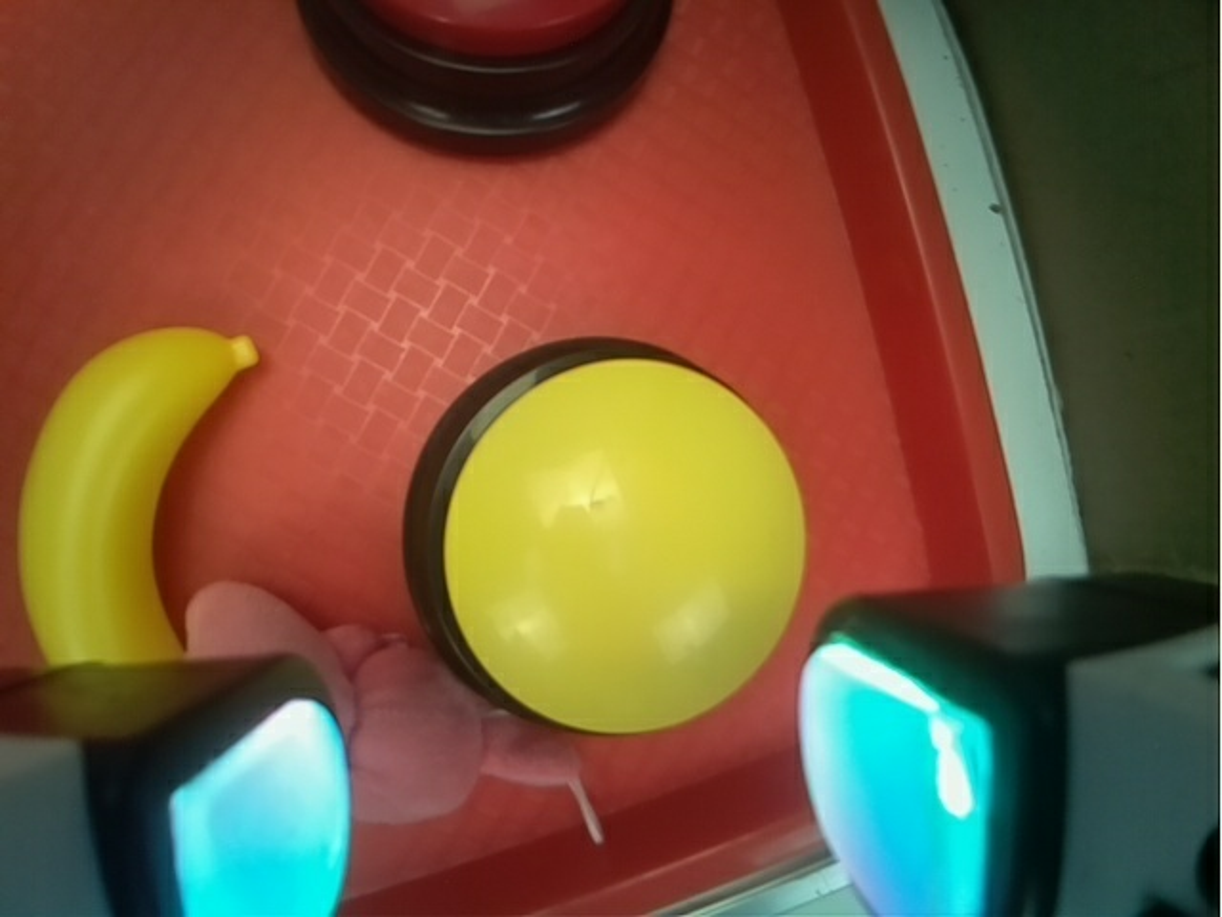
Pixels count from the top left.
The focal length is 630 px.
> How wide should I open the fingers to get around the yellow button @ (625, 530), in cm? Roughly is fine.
7
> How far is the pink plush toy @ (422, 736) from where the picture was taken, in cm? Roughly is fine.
12
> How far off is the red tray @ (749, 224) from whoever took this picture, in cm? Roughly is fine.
16
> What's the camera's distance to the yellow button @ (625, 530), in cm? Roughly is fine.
11
